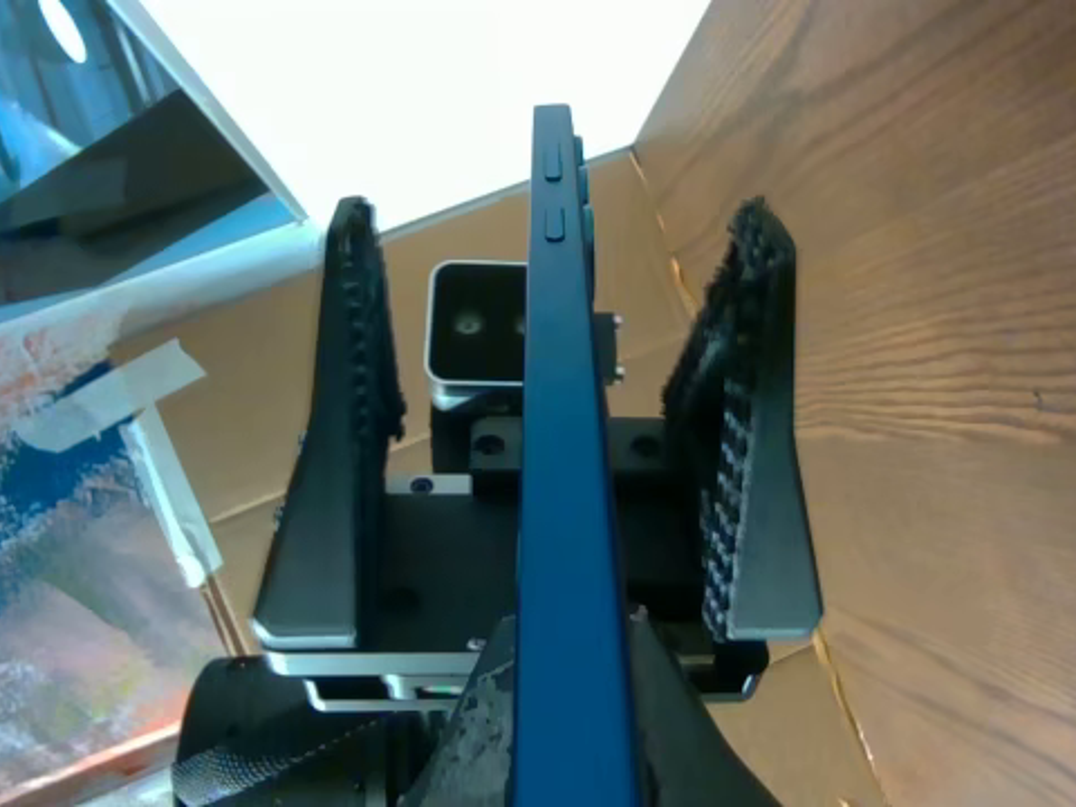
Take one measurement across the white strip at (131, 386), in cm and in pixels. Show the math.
Physical size: about 17.6 cm
Opposite edges: (30, 443), (186, 356)
Apparent size = sqrt((186 - 30)^2 + (443 - 356)^2) = 179 px
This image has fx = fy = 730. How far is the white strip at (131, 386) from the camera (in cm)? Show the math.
Distance from the camera = focal length * physical size / apparent size = 730 * 17.6 / 179 = 71.8 cm
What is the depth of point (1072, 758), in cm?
45.8
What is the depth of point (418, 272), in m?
0.79
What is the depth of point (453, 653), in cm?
13.7
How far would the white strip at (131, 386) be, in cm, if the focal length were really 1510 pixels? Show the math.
Distance from the camera = focal length * physical size / apparent size = 1510 * 17.6 / 179 = 148.5 cm
